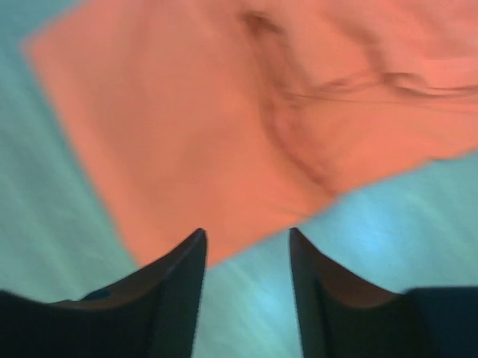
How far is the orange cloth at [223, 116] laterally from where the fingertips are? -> 2.3 cm left
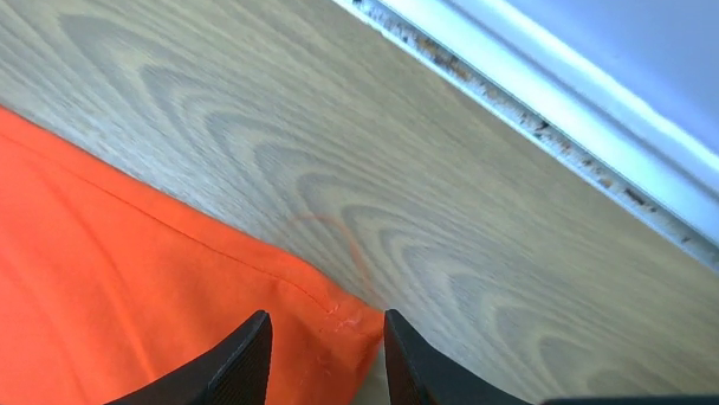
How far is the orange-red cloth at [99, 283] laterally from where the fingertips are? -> 8.3 cm left
